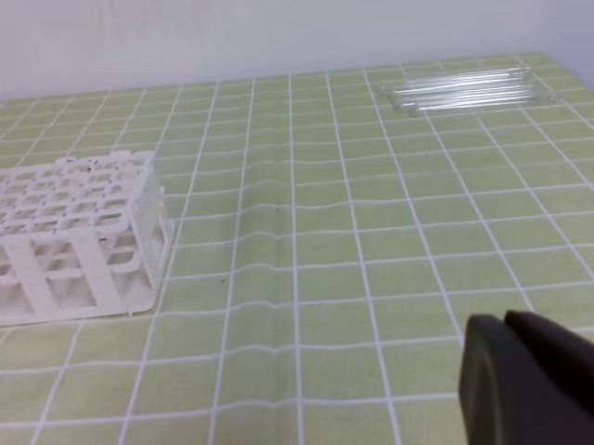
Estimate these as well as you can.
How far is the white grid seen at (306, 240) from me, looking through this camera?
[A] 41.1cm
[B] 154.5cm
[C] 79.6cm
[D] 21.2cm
A

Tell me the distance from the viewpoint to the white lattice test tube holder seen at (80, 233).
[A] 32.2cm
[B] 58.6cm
A

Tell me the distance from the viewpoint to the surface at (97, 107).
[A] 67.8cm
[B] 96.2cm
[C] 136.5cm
A

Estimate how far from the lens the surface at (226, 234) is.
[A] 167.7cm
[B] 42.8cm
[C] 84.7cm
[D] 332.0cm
B

